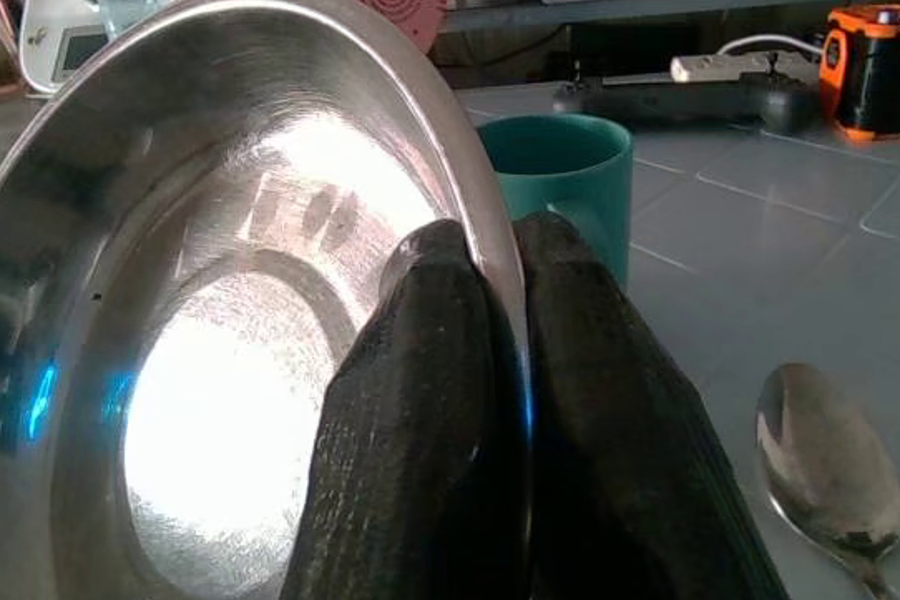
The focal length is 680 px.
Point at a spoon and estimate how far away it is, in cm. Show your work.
Pixel: (836, 489)
Edges: (788, 519), (889, 458)
Size in pixels = sqrt((889 - 788)**2 + (519 - 458)**2) = 118 px
Real size ~ 3.9 cm
Distance = focal length * real size / size in pixels = 680 * 3.9 / 118 = 22.5 cm
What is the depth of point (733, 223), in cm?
41.3
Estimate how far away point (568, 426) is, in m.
0.061
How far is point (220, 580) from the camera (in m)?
0.136
